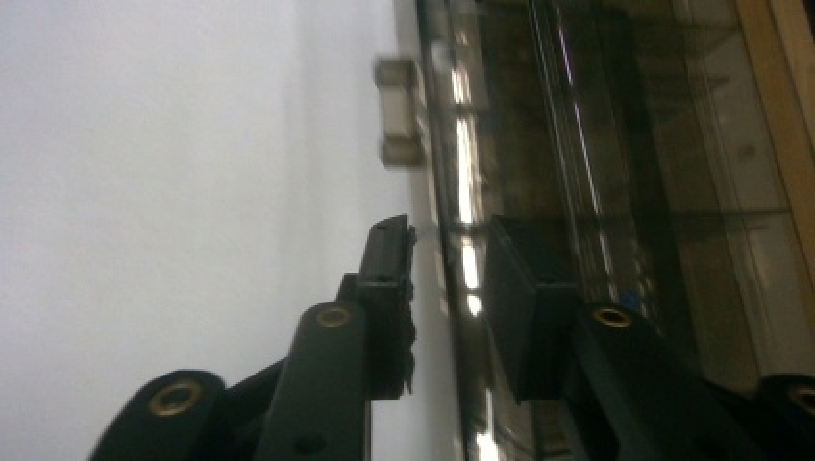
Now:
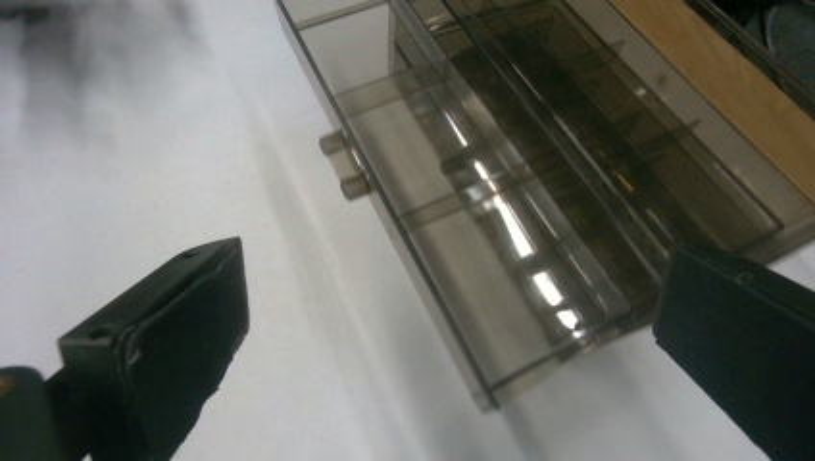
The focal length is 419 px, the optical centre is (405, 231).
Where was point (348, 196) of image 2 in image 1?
moved
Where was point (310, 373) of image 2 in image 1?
[164, 340]
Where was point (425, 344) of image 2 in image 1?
hidden
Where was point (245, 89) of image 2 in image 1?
out of view
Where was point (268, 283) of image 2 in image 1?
[153, 207]
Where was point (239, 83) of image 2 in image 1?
out of view
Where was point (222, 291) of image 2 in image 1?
on the gripper
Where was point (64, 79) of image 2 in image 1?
out of view
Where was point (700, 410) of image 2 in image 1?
out of view
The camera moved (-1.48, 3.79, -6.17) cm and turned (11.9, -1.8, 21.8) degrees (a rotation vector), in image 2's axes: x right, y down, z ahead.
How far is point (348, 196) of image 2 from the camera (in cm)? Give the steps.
Match in image 1: it moved, so can't triangulate
Estimated depth ≈ 17.6 cm
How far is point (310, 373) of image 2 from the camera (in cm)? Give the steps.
Match in image 1: (164, 340)
Lens distortion: small
Without the rotation = (164, 340) rotated by (-11.9, 1.8, -21.8) degrees = (237, 525)
Shift in y = 525 - 373 = 152 px
Pixels from centre = 525 - 231 = 294 px
Depth = (focal length × move down - pixels from centre × move ahead) / shift = (419 × 3.79 - 294 × (-6.17)) / 152 = (1588.01 - (-1813.98)) / 152 = 3401.99 / 152 = 22.4 cm
